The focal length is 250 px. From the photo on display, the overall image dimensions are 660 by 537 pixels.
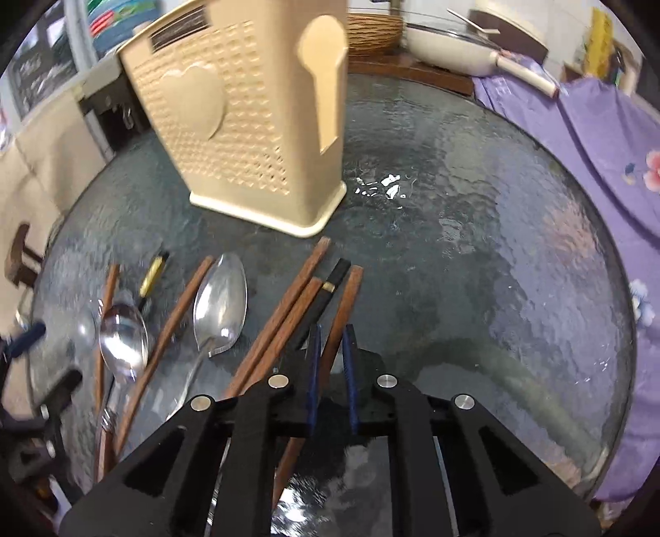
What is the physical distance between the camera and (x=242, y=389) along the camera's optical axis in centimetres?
11.3

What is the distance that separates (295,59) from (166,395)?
182 millimetres

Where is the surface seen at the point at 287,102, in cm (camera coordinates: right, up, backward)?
(-1.8, 7.1, -9.2)

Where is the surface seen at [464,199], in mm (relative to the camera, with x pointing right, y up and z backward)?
(114, 57, -188)

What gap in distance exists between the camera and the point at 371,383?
8.0 cm

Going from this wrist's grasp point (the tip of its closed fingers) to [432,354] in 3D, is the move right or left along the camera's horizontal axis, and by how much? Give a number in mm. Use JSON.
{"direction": "right", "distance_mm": 55}

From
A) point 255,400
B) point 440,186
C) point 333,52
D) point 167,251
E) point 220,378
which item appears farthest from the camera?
point 440,186

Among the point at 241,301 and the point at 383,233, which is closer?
the point at 241,301

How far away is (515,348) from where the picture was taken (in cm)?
11.9

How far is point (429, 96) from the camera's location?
34.2 centimetres

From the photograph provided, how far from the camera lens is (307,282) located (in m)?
0.15

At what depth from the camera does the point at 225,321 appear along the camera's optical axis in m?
0.12

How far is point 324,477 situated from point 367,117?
1.142 ft

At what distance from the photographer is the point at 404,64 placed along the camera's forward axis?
48.9 cm

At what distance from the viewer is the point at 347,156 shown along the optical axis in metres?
0.23

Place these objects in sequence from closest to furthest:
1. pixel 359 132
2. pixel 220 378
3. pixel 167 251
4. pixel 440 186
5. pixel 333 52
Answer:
pixel 333 52, pixel 220 378, pixel 167 251, pixel 440 186, pixel 359 132

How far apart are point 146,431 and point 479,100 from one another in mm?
783

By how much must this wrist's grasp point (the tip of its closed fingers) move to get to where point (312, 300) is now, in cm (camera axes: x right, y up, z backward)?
(-1.0, 1.8, -1.1)

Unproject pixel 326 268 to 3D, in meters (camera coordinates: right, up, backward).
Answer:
(-0.002, -0.001, -0.157)

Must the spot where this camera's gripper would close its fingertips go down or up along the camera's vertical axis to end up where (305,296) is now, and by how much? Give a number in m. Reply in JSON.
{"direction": "up", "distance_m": 0.020}

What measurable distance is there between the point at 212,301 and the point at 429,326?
0.12 meters

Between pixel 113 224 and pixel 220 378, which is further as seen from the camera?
pixel 113 224

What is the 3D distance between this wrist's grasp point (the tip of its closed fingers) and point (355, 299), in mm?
27

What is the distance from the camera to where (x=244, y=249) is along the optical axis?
0.552 feet

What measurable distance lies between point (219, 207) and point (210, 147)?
0.06 m

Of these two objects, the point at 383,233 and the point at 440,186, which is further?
the point at 440,186

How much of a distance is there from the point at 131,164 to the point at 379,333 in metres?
0.41
